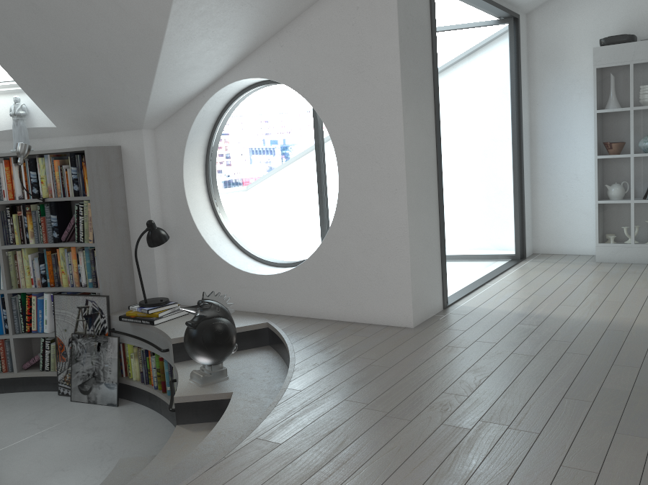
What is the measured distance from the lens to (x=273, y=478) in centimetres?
238

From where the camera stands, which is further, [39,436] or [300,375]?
[39,436]

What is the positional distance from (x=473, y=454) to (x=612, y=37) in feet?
15.3

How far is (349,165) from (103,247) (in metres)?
2.21

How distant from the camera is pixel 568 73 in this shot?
6.29 meters

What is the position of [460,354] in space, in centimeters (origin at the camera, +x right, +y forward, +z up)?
(78, 364, -64)

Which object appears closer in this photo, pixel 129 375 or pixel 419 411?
pixel 419 411

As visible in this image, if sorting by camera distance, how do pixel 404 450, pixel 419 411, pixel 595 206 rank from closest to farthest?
pixel 404 450 → pixel 419 411 → pixel 595 206

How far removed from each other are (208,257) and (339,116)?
5.41 feet

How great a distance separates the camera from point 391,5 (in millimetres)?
3975

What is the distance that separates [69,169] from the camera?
5217 millimetres

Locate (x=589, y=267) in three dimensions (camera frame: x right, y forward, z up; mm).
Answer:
(2430, 5834, -226)

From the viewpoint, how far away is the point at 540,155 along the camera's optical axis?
21.5 ft

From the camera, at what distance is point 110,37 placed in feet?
13.2

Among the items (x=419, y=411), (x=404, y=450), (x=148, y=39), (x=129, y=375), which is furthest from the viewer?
(x=129, y=375)

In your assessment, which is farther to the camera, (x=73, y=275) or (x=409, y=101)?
(x=73, y=275)

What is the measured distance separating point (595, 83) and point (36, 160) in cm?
497

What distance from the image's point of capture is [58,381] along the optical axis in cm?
540

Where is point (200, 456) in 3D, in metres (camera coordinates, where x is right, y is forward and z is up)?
(-0.57, 2.98, -0.99)

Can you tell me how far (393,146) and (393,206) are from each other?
389 millimetres

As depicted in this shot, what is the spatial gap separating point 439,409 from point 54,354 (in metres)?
3.83

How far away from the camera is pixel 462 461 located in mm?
2415

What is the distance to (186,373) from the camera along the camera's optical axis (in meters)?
4.16
